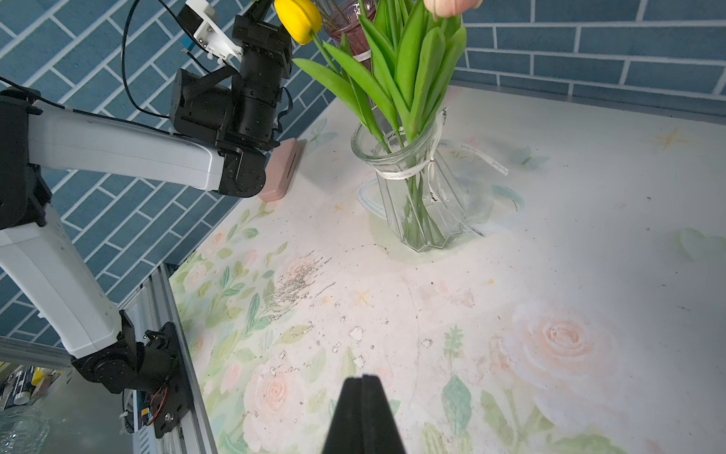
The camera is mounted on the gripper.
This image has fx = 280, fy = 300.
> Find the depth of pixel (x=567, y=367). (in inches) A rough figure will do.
It's about 11 in away.
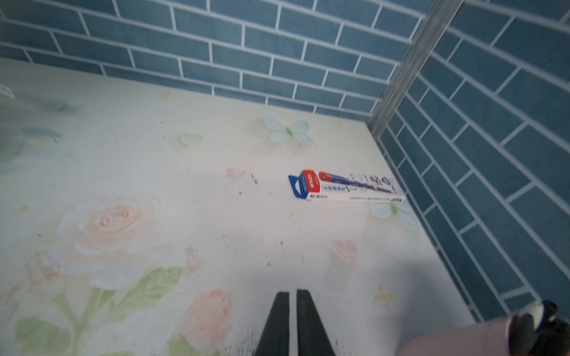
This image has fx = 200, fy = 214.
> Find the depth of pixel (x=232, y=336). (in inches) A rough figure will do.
It's about 8 in away.
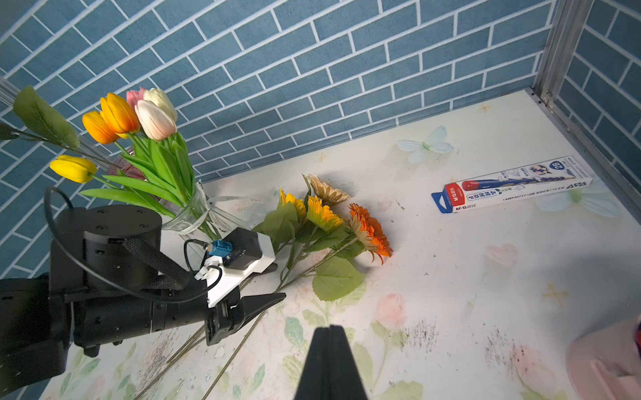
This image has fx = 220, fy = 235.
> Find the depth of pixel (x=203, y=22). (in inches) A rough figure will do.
It's about 18 in away.
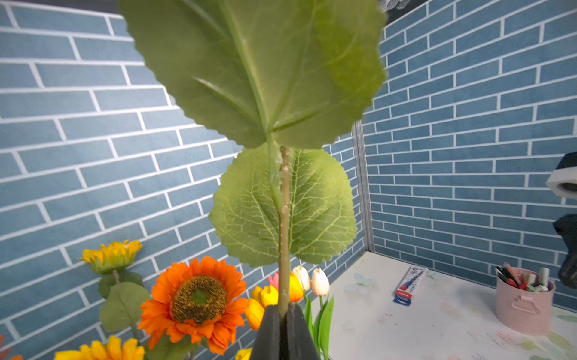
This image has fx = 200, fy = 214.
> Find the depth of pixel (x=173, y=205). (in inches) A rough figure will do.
It's about 19 in away.
